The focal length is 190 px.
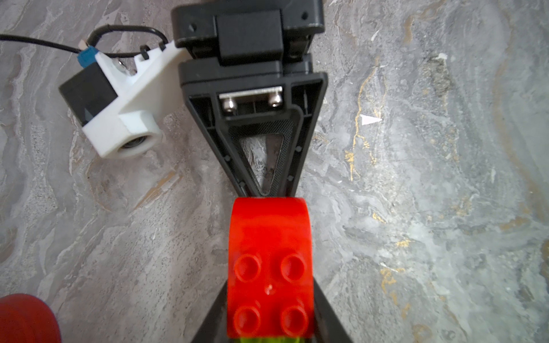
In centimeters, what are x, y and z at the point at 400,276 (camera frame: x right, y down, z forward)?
(10.6, 7.7, 15.5)

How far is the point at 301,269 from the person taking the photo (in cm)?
7.0

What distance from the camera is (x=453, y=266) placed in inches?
6.07

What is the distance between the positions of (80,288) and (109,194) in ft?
0.254

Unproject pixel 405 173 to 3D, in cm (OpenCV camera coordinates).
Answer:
(11.9, -0.1, 16.8)

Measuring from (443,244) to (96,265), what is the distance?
29.6 centimetres

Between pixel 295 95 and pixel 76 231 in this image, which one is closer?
pixel 295 95

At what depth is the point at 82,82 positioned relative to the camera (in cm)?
11.2

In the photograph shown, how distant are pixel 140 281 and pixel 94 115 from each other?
5.12 inches

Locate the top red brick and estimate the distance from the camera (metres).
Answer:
(268, 253), 0.073 metres

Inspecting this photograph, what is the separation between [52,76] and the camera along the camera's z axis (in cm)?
20.1

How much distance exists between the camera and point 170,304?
16.1 cm

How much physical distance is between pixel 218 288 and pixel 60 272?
143mm

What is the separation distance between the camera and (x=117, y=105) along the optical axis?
0.350 ft

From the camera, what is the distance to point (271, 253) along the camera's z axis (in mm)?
73

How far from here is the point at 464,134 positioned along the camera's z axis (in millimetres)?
170

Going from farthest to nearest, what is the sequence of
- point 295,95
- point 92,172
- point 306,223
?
point 92,172 > point 295,95 > point 306,223

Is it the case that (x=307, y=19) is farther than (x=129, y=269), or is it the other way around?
(x=129, y=269)
